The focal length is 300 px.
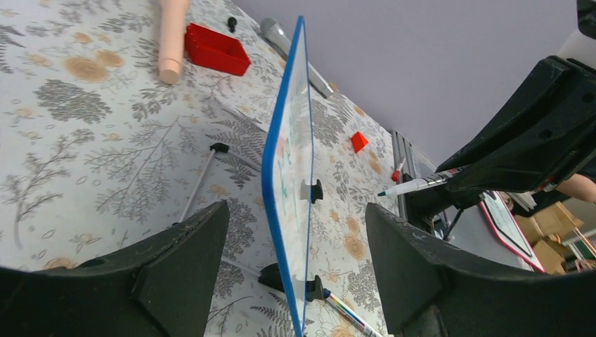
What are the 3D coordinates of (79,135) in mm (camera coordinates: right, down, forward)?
(-214, -35, 289)

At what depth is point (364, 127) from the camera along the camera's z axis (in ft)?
2.53

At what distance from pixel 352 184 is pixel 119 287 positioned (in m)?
0.51

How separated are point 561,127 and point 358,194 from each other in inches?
13.61

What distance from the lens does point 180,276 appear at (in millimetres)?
93

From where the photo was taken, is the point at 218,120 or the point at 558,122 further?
the point at 218,120

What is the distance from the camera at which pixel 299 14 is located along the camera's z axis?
2.473 ft

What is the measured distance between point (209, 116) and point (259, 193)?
0.442ft

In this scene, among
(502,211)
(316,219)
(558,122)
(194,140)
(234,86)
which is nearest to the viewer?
(558,122)

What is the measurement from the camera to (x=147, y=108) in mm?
365

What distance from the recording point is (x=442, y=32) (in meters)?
0.72

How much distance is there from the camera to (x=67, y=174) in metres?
0.26

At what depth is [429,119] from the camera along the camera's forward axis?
2.813ft

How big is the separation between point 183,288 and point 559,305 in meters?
0.09

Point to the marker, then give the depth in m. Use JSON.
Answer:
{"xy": [418, 184], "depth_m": 0.251}

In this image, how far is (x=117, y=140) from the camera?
31.2 centimetres

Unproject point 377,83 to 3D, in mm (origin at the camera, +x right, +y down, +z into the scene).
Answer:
(213, -240, 822)

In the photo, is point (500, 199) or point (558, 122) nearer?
point (558, 122)
